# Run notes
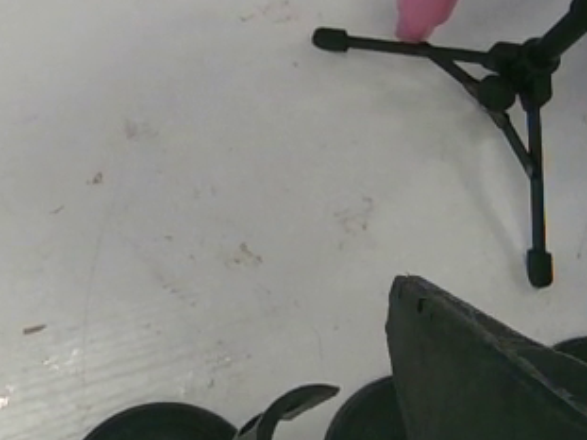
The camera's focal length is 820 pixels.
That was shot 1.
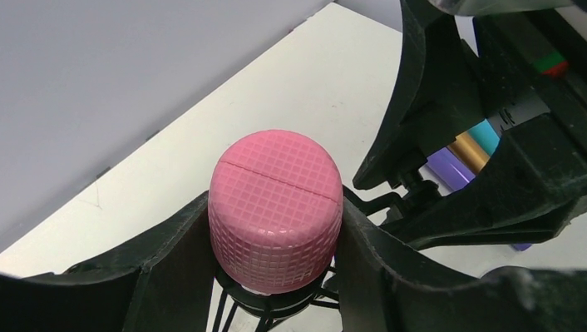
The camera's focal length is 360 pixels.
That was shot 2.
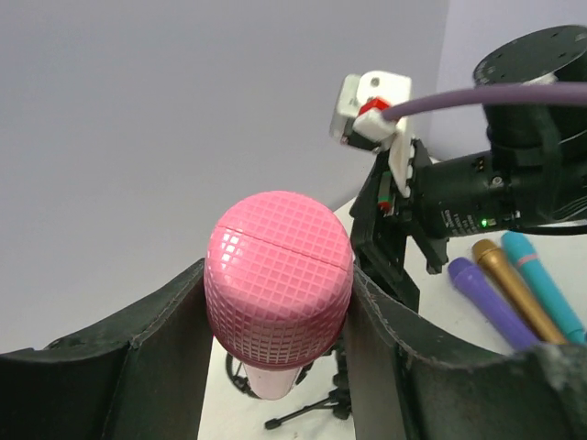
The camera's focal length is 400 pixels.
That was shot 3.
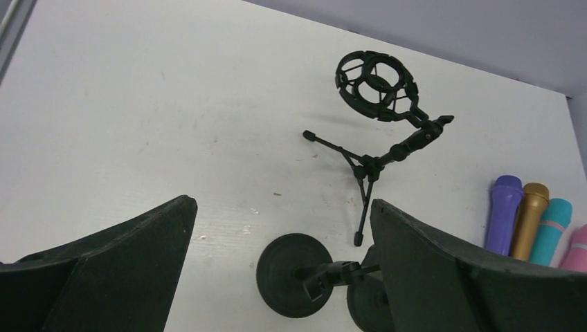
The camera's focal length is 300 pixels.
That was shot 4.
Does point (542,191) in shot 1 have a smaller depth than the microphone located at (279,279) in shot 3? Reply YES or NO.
NO.
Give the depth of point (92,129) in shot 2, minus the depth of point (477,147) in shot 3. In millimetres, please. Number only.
-477
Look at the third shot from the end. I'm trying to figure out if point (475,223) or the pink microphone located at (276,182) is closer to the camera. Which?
pink microphone located at (276,182)
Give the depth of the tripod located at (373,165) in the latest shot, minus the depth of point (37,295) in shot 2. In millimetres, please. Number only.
401
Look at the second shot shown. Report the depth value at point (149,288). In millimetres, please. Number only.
70
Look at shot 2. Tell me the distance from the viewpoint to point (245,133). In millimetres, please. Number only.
526
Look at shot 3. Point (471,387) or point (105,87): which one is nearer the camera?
point (471,387)
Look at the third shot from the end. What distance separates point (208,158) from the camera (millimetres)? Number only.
493
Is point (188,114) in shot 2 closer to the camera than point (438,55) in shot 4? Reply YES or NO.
YES.
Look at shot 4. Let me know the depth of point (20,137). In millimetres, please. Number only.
388
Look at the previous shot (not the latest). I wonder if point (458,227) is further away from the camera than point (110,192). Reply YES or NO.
NO.
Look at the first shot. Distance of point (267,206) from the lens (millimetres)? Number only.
483
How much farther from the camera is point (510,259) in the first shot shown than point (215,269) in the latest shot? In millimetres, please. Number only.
100
